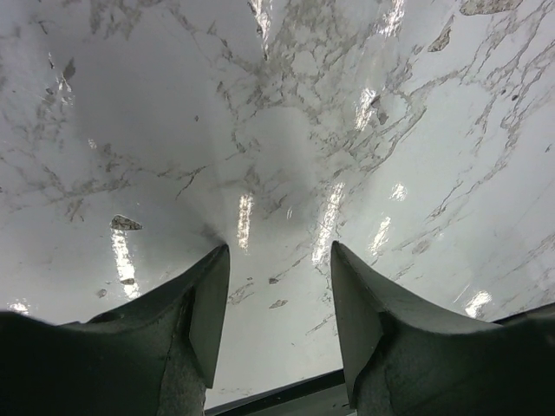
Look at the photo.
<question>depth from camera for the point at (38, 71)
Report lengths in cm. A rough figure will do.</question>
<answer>About 8 cm</answer>
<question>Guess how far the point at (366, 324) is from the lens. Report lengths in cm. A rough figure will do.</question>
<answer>About 9 cm</answer>
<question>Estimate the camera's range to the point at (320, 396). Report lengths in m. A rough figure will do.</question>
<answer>About 0.35 m</answer>
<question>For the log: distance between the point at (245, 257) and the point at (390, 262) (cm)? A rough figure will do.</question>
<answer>About 10 cm</answer>
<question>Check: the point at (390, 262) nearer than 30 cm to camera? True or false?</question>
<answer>True</answer>
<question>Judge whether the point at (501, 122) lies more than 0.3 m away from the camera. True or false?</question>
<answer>False</answer>
